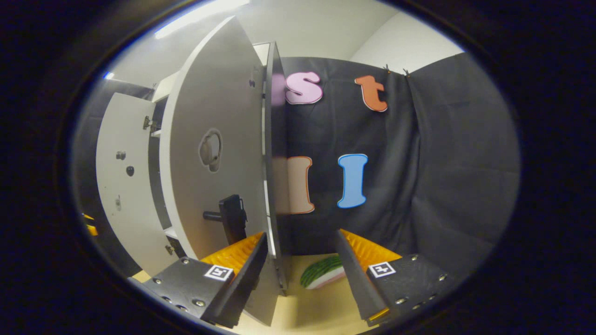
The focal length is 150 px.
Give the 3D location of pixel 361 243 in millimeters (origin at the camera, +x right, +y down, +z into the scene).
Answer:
(56, 73, 110)

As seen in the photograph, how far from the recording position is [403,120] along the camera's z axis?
2.224ft

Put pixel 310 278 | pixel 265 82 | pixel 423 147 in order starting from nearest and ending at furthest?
pixel 265 82 → pixel 310 278 → pixel 423 147

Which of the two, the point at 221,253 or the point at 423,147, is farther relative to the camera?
the point at 423,147

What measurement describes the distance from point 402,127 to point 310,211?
0.741 m

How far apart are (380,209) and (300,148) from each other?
56.9 centimetres

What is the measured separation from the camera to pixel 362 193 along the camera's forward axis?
0.707m

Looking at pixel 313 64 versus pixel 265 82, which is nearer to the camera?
pixel 265 82

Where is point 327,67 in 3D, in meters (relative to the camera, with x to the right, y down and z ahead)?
(0.166, -0.687, 0.657)

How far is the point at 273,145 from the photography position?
0.342m

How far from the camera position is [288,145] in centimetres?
67.0

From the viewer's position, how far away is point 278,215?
0.366 m

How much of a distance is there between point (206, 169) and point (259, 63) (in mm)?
330

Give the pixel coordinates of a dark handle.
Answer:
(230, 216)

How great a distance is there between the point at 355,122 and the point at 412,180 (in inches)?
20.05

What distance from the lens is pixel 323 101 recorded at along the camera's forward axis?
0.658m

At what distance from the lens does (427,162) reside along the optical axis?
24.21 inches

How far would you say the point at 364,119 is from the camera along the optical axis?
2.214 ft
